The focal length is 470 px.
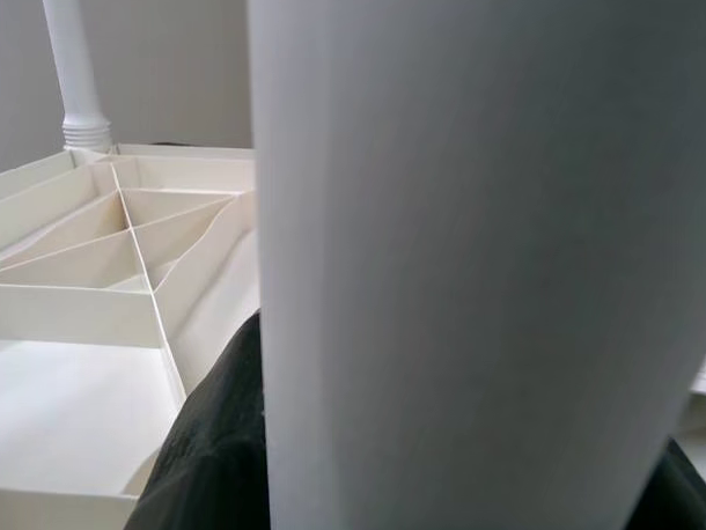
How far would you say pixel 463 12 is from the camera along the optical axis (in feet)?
0.150

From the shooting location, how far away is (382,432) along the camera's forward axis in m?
0.062

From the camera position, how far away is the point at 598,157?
0.160ft

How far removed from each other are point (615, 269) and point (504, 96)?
0.024 m

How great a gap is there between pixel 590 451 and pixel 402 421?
25 mm

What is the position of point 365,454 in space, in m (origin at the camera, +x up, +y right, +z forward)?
(-0.026, 0.002, 0.064)

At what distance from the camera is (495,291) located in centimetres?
5.5

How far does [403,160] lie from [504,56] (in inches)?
0.57

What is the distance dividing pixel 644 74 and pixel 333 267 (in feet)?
0.128

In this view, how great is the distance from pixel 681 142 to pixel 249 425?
0.206 ft

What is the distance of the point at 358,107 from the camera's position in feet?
0.170

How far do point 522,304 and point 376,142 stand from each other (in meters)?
0.025

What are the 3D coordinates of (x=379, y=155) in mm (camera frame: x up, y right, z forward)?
(12, 3, 53)

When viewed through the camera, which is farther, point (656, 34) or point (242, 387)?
point (242, 387)

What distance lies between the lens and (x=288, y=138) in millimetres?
59

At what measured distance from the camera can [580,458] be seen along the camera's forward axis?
0.061m

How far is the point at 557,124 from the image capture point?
48mm

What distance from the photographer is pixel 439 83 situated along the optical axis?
4.9 cm

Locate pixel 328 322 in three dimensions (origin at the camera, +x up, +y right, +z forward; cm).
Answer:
(-0.7, -0.3, 6.1)

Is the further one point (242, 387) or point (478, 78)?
point (242, 387)

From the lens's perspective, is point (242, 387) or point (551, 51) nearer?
point (551, 51)
